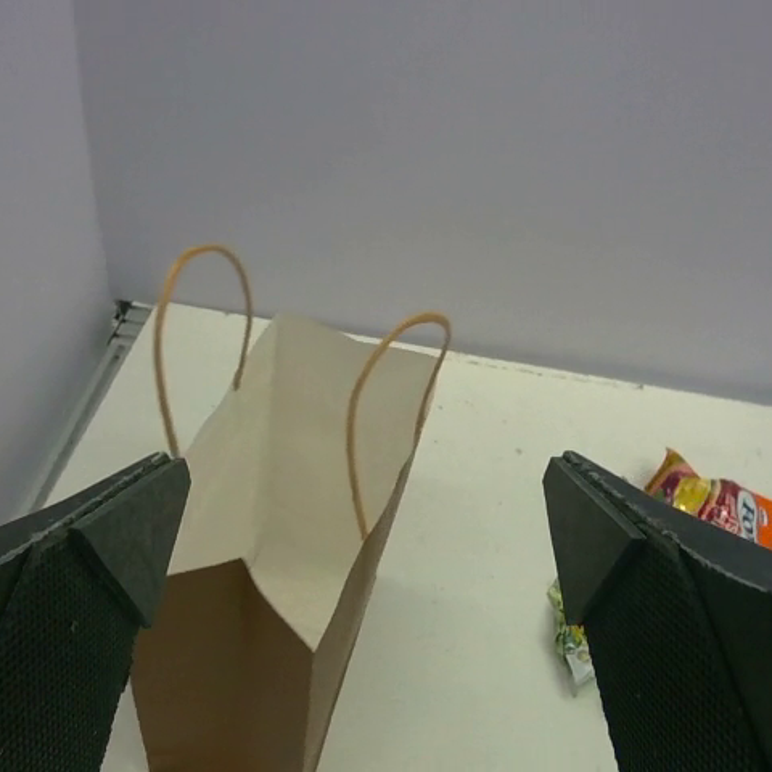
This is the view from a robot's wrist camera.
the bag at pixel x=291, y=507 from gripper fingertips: 15.8 centimetres.
